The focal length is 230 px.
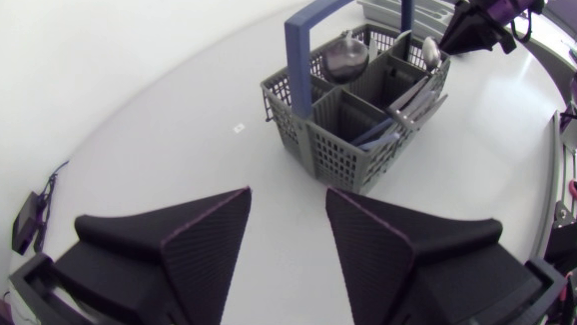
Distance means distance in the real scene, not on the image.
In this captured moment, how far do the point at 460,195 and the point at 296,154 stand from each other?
239 millimetres

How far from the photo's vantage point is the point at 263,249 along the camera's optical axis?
260 mm

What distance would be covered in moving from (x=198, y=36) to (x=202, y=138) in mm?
387

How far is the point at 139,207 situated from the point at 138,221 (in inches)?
13.79

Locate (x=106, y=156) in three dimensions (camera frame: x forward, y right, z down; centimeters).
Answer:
(41.6, -43.9, -0.2)

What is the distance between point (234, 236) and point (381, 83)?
273mm

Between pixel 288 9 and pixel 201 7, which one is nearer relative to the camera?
pixel 201 7

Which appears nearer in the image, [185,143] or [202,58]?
[185,143]

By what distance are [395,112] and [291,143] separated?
5.71 inches

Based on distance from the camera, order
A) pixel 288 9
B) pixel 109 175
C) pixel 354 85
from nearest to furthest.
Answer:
pixel 354 85, pixel 109 175, pixel 288 9

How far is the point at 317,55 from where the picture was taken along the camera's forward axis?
0.27 meters

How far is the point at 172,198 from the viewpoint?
32.2 centimetres

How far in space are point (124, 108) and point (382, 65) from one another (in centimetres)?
65.2

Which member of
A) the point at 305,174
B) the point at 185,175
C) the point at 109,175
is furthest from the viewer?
the point at 109,175

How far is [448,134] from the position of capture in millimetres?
294

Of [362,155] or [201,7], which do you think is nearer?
[362,155]

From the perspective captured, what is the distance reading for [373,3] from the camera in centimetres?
54.1

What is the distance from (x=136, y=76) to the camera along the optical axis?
50.3 centimetres

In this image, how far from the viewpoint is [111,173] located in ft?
1.25

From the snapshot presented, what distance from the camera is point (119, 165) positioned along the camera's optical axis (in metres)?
0.39

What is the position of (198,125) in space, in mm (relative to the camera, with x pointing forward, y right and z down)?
(404, -173, -68)

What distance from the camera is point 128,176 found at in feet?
1.20

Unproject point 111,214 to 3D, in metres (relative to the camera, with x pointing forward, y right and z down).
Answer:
(0.323, -0.331, 0.107)
